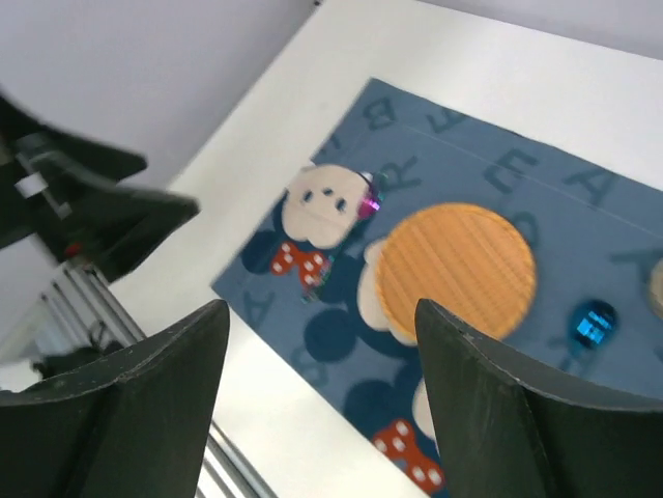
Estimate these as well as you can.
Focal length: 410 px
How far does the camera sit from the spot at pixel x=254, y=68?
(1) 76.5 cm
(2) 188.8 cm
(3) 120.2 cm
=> (1) 76.5 cm
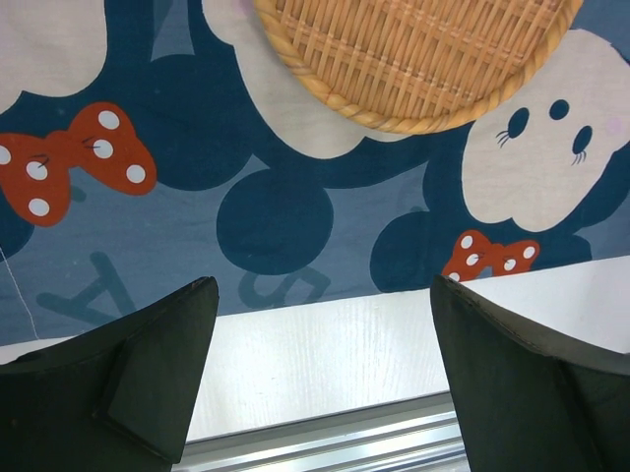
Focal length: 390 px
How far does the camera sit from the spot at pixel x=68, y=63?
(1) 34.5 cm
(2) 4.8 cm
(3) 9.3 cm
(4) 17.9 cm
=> (4) 17.9 cm
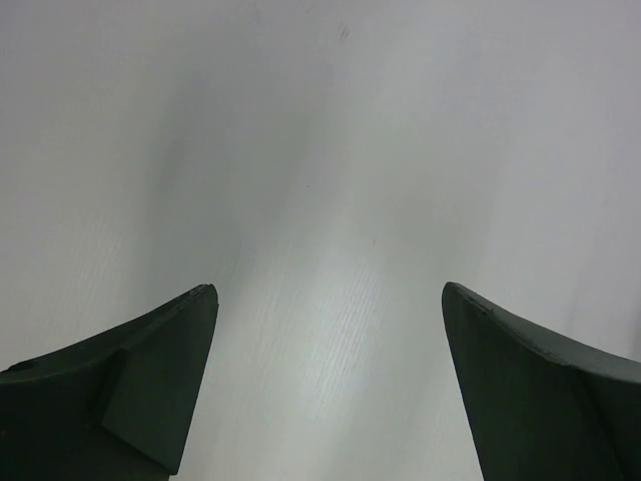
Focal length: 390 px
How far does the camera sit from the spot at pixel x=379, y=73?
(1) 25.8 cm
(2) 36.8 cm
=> (2) 36.8 cm
